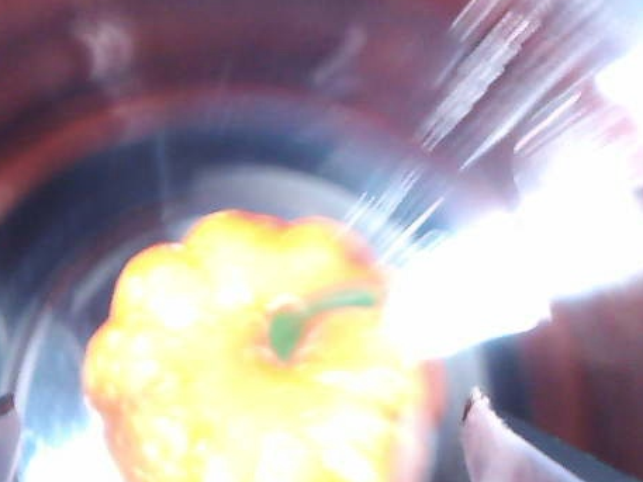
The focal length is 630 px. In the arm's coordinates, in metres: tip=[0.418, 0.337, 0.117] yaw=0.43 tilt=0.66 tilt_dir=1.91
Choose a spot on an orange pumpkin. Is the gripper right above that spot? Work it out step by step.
Orange pumpkin: pixel (206, 336)
Spot straight below the gripper: (242, 412)
Gap right in the picture ≈ -0.008 m
Gap up in the picture ≈ 0.016 m
Picture right, in the arm's axes = (cos(yaw), sin(yaw)) = (cos(0.43), sin(0.43)) = (0.909, 0.417)
Picture up, in the arm's axes = (-sin(yaw), cos(yaw)) = (-0.417, 0.909)
Move = gap right × picture right + gap up × picture up = -0.008 × (0.909, 0.417) + 0.016 × (-0.417, 0.909) = (-0.014, 0.011) m
Target = tip + move = (0.418, 0.337) + (-0.014, 0.011) = (0.404, 0.348) m
Distance to move = √((-0.014)² + 0.011²) = 0.018 m
Lined up (within 0.02 m)? 0.018 < 0.02, so yes
